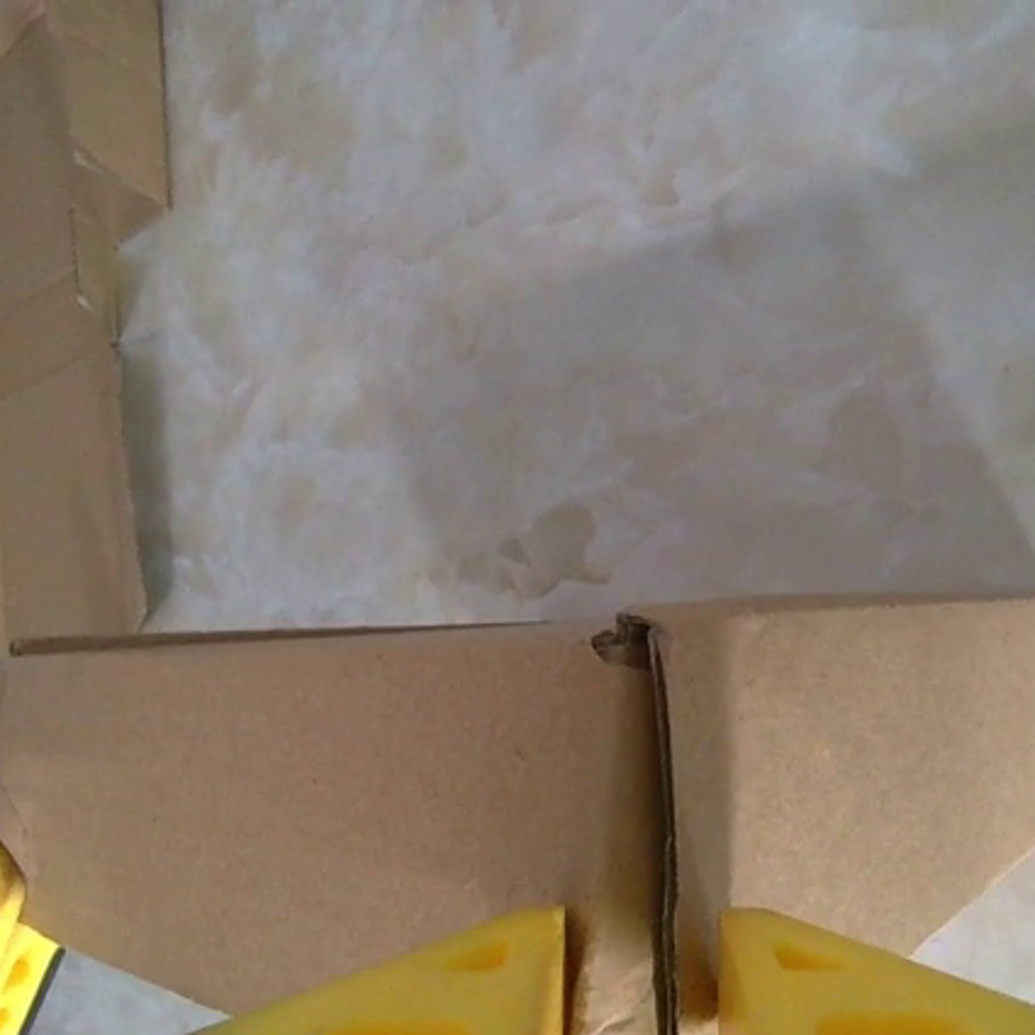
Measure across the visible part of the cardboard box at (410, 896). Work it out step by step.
Actual span ≈ 17.5 cm
Endpoints: (31, 919), (1013, 860)
Span in pixels = √((1013 - 31)² + (919 - 860)²) = 984 px
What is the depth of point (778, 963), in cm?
7.7
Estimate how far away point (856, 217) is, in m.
0.239
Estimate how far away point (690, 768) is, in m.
0.093
